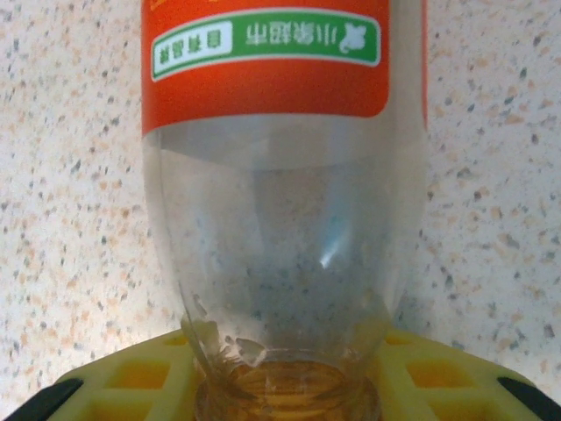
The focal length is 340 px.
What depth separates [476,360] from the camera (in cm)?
6.9

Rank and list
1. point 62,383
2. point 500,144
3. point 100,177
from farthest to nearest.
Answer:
1. point 100,177
2. point 500,144
3. point 62,383

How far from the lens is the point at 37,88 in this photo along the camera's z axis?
0.12 m

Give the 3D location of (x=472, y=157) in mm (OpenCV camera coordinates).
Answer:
(54, -16, 96)

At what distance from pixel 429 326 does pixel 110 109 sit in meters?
0.12

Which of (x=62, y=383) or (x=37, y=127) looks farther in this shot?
(x=37, y=127)

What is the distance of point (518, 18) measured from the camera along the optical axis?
0.10m

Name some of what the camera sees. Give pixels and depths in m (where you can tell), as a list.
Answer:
- bottle [280,220]
- speckled table [71,175]: 0.118 m

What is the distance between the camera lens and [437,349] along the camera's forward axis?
2.89 inches

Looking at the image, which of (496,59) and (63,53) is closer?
(496,59)

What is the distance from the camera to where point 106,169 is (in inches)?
4.57

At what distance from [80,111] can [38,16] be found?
1.59 inches

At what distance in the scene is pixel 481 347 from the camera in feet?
0.31

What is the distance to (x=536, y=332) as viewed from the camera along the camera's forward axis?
0.09 m

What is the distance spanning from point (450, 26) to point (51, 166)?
13.7cm

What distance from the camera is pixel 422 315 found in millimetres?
97

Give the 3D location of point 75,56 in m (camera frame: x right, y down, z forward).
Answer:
(-0.073, -0.056, 0.120)

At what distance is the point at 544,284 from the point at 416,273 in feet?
0.11
